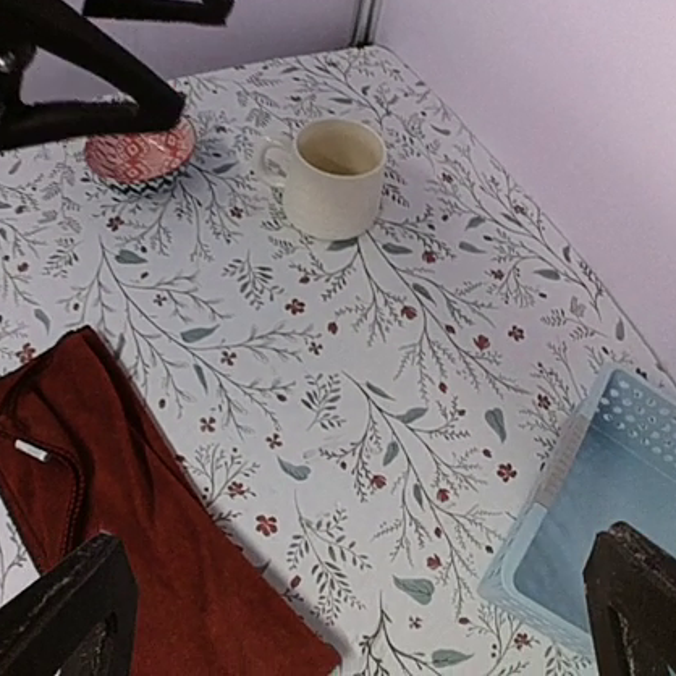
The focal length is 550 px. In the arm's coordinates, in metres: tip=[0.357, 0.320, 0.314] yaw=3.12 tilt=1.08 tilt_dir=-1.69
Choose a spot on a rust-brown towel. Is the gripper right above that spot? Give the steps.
Rust-brown towel: at (212, 618)
Going straight down, the gripper lands at: (293, 615)
Gap right in the image ~ -0.055 m
Gap up in the image ~ -0.005 m
Image right, in the arm's axes = (cos(yaw), sin(yaw)) = (cos(3.12), sin(3.12)) = (-1.000, 0.022)
Image up, in the arm's axes = (-sin(yaw), cos(yaw)) = (-0.022, -1.000)
Move = gap right * image right + gap up * image up = -0.055 * (-1.000, 0.022) + (-0.005) * (-0.022, -1.000) = (0.055, 0.004) m
New position = tip + move = (0.357, 0.320) + (0.055, 0.004) = (0.412, 0.324) m
Distance to move = sqrt(0.055**2 + 0.004**2) = 0.055 m
Lined up (within 0.02 m)? 0.055 >= 0.02, so no
